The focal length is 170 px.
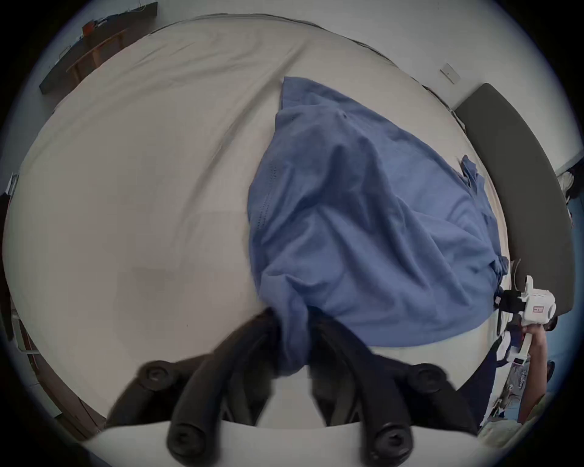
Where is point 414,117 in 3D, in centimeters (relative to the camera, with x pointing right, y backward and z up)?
(29.3, -28.4, 28.1)

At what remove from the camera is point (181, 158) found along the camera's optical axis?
12.2 centimetres

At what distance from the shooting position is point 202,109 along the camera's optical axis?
13.7 cm

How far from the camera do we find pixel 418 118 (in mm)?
294

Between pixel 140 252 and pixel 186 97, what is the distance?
17.8 cm

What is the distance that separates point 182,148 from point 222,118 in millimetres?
52

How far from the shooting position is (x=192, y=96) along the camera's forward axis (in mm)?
137

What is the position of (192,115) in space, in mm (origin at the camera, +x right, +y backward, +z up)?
(-103, -133, 123)

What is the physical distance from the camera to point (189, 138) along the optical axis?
128 mm

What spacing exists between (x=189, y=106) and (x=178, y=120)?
0.024 metres

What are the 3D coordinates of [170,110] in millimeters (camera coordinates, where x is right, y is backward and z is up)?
(-136, -128, 139)

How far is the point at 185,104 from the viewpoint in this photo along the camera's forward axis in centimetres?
13.3

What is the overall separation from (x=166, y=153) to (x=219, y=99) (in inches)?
3.49

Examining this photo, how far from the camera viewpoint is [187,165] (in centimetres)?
12.3

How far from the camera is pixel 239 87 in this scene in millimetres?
156

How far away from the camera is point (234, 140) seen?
14.4 cm
